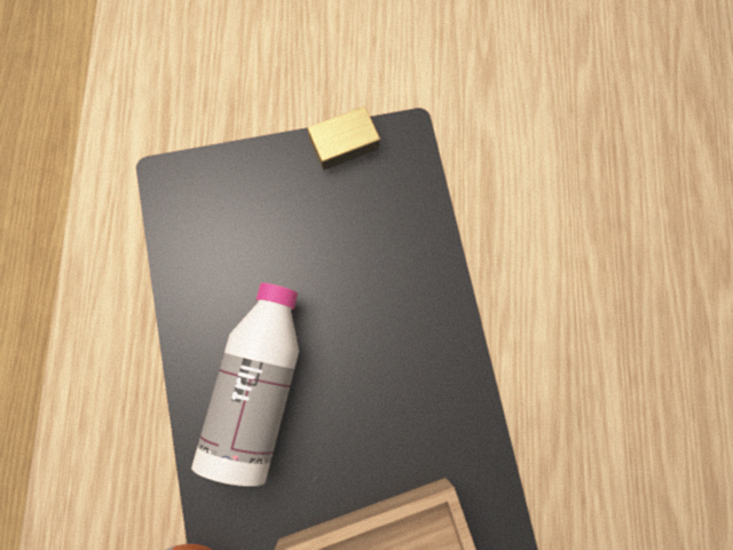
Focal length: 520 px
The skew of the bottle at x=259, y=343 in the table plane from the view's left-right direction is 77°.
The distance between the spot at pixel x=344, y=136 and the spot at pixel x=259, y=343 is 18.7 cm.
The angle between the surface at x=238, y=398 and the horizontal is 6°.
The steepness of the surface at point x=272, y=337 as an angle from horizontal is 32°.
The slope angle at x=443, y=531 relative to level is 0°.
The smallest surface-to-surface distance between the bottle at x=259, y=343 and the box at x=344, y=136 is 11.3 cm.
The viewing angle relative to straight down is 11°.
